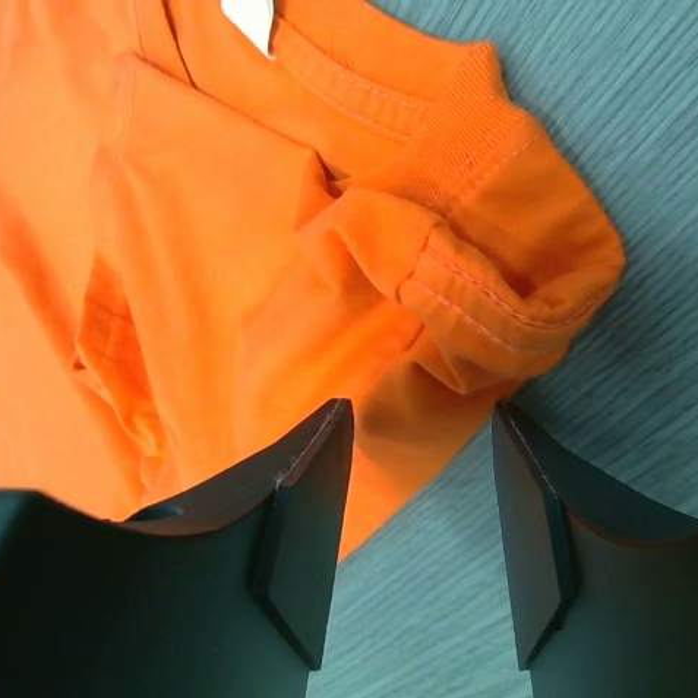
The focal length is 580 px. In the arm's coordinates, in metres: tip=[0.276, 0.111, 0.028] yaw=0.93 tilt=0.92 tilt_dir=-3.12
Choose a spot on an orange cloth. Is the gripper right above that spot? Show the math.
Orange cloth: at (221, 237)
Where the gripper would land: (429, 416)
Error right in the image ≈ -0.095 m
Error up in the image ≈ 0.047 m
Image right, in the arm's axes = (cos(yaw), sin(yaw)) = (cos(0.93), sin(0.93)) = (0.598, 0.802)
Image up, in the arm's axes = (-sin(yaw), cos(yaw)) = (-0.802, 0.598)
Move = error right · image right + error up · image up = -0.095 · (0.598, 0.802) + 0.047 · (-0.802, 0.598) = (-0.095, -0.048) m
New position = tip + move = (0.276, 0.111) + (-0.095, -0.048) = (0.181, 0.063) m
Distance to move = √((-0.095)² + (-0.048)²) = 0.106 m
Lined up (within 0.02 m)? 0.106 ≥ 0.02, so no
